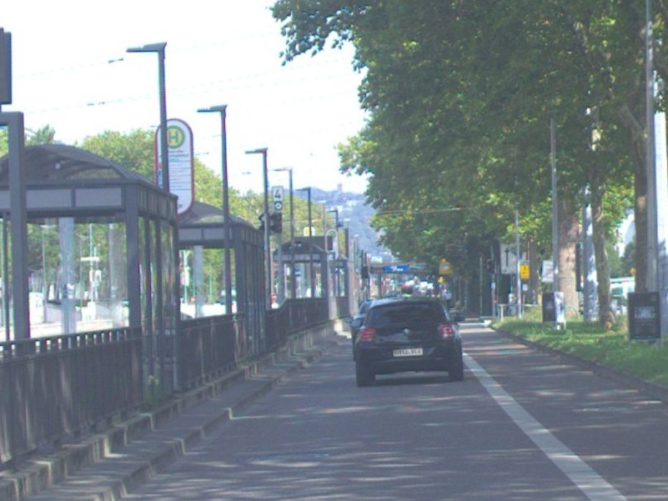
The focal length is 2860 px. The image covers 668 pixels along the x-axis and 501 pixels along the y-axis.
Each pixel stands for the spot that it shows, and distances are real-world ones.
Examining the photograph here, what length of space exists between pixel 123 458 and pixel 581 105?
55202 mm

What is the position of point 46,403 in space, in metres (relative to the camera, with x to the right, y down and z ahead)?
(-2.17, 1.15, 21.73)

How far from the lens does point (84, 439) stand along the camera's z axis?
23.9m

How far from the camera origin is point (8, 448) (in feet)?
64.7

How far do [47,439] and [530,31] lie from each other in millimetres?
43505

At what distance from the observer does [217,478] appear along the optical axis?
999 inches

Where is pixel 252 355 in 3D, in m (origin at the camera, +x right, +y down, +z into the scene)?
(-1.34, 1.70, 46.77)

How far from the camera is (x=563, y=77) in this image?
7208 centimetres

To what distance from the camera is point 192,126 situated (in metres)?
41.3

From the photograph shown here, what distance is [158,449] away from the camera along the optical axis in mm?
27585

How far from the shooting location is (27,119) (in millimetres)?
23260

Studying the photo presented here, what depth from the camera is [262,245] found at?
5242cm

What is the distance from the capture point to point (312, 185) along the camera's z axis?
74285 mm

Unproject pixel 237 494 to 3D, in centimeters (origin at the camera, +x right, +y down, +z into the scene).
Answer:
(-78, 195, 2288)
